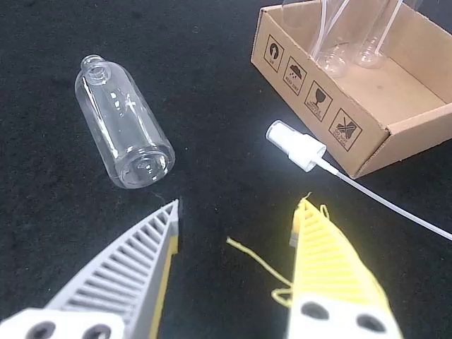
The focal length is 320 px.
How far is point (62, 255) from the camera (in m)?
0.185
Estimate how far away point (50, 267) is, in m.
0.181
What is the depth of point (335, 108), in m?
0.230
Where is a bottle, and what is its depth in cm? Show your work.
Position in the image: (123, 130)
Edge pixels: (92, 136), (147, 104)
Apparent span = √((147 - 92)² + (136 - 104)²) = 64 px
Real span ≈ 4.3 cm
Distance = focal length × real span / apparent span = 320 × 4.3 / 64 = 21.5 cm
